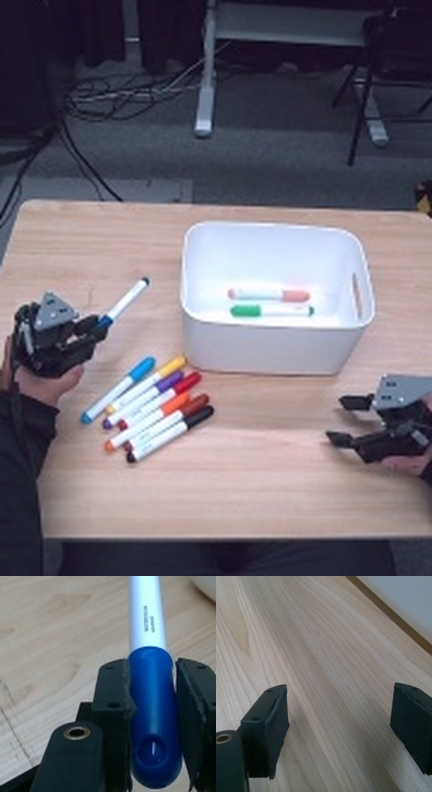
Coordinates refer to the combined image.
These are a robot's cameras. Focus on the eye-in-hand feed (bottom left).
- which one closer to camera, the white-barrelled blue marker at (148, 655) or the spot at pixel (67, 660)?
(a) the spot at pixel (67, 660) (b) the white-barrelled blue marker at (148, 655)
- (b)
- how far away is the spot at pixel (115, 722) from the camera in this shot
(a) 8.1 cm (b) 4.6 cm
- (a)
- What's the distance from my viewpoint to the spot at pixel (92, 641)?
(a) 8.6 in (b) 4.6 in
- (a)
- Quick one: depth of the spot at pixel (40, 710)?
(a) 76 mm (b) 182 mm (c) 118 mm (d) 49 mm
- (b)
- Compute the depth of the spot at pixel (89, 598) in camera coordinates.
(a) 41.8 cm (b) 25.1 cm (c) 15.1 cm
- (b)
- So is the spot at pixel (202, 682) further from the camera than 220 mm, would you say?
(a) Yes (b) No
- (b)
